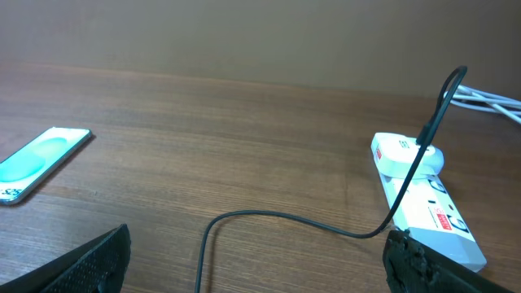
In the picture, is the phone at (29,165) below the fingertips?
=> nope
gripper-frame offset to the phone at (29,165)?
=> 11.3 inches left, then 3.4 inches down, then 8.4 inches forward
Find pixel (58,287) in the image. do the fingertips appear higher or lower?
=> higher
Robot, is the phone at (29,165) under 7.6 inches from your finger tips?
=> nope
